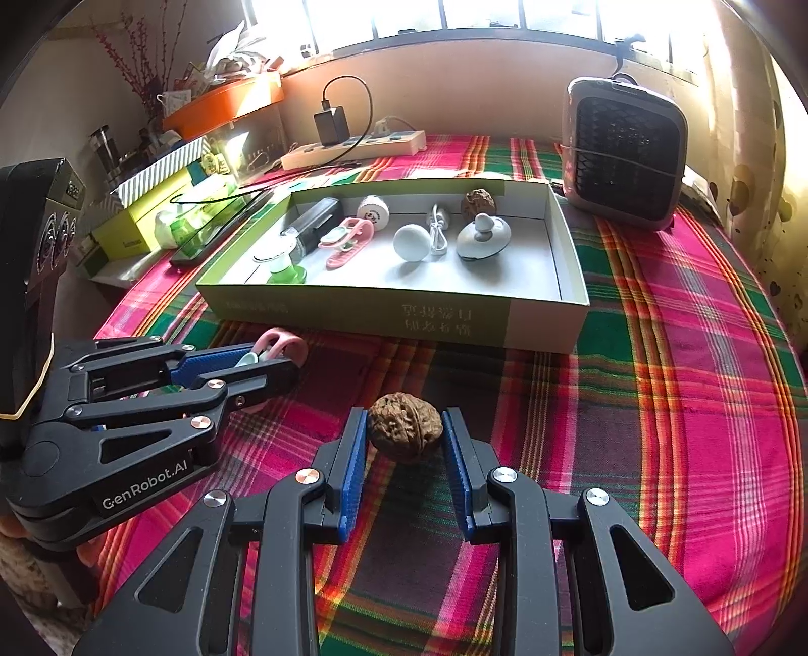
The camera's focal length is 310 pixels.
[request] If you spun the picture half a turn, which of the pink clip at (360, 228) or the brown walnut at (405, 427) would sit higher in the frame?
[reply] the brown walnut
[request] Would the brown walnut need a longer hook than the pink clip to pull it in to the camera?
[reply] no
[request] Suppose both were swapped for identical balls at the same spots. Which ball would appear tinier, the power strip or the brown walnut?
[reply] the power strip
